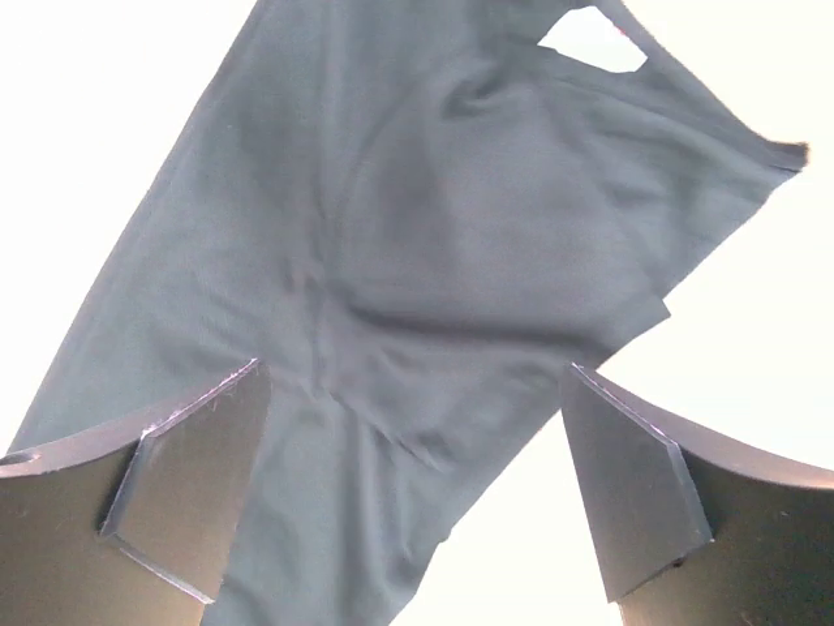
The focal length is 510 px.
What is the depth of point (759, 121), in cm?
21.6
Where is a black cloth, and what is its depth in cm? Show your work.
Position in the image: (418, 209)
Edges: (197, 106), (544, 422)
Size in pixels = sqrt((544 - 197)^2 + (422 - 106)^2) = 469 px
Actual size ≈ 21.1 cm
Depth = focal length * actual size / size in pixels = 510 * 21.1 / 469 = 22.9 cm
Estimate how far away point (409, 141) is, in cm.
21.5
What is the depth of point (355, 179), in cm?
21.9
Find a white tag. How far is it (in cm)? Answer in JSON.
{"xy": [583, 35], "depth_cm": 20.7}
